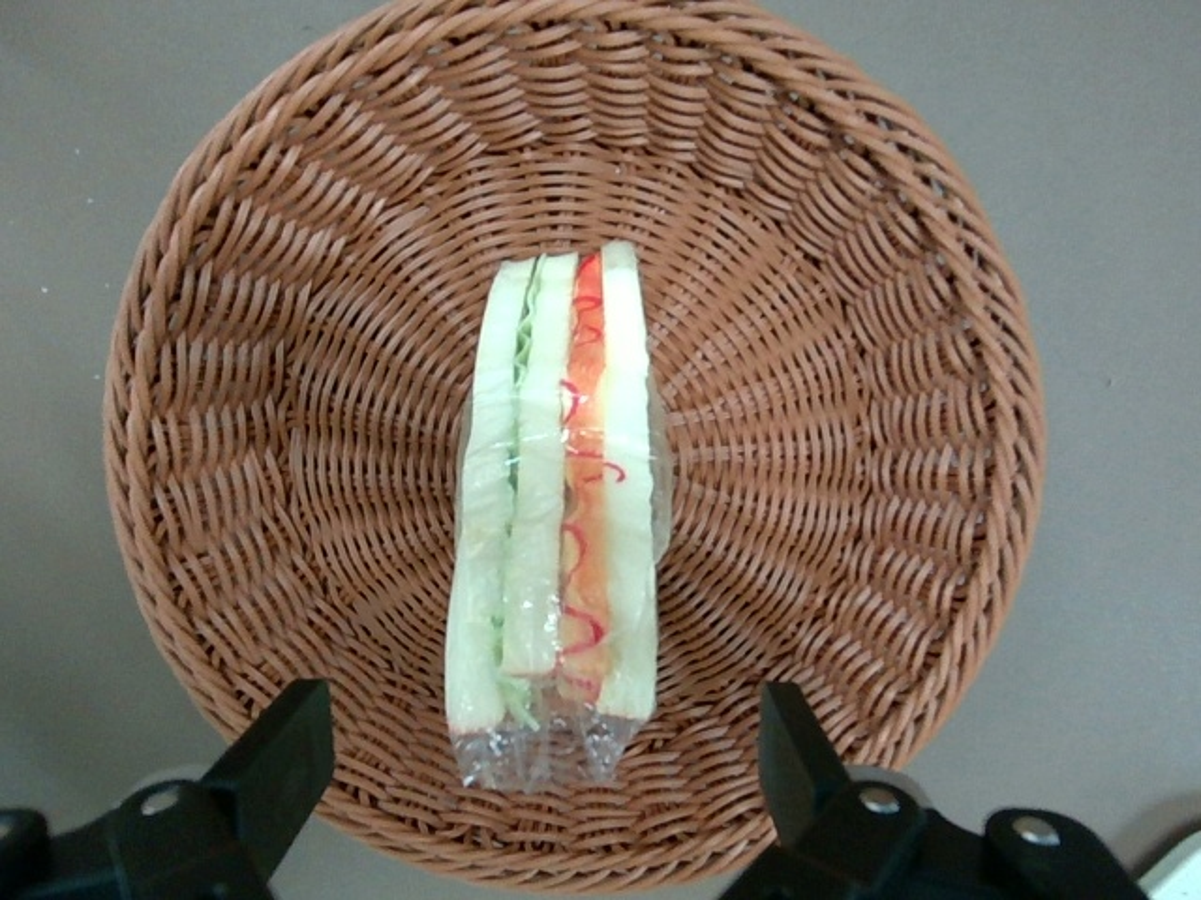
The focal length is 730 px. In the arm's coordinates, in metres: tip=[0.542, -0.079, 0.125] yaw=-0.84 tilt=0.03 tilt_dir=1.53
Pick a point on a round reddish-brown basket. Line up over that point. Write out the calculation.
Round reddish-brown basket: at (845, 351)
Spot straight below the gripper: (551, 692)
Offset right in the image ≈ 0.096 m
Offset up in the image ≈ 0.075 m
Image right, in the arm's axes = (cos(yaw), sin(yaw)) = (cos(-0.84), sin(-0.84)) = (0.667, -0.745)
Image up, in the arm's axes = (-sin(yaw), cos(yaw)) = (0.745, 0.667)
Move = offset right · image right + offset up · image up = 0.096 · (0.667, -0.745) + 0.075 · (0.745, 0.667) = (0.120, -0.021) m
New position = tip + move = (0.542, -0.079) + (0.120, -0.021) = (0.662, -0.100) m
Length of the move = √(0.120² + (-0.021)²) = 0.122 m
Lined up already (within 0.02 m)? 0.122 ≥ 0.02, so no
